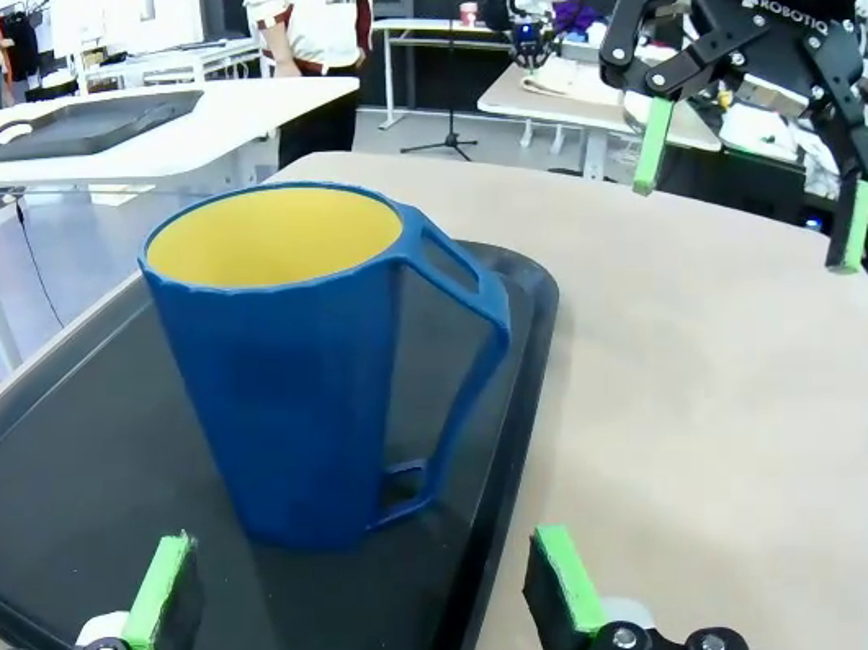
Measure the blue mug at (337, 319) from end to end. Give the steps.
True size ≈ 12.9 cm
Edge pixels: (284, 185), (414, 511)
Apparent size = √((414 − 284)² + (511 − 185)²) = 351 px
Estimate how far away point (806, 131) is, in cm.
126.3
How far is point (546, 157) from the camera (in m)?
3.415
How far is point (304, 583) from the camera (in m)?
0.207
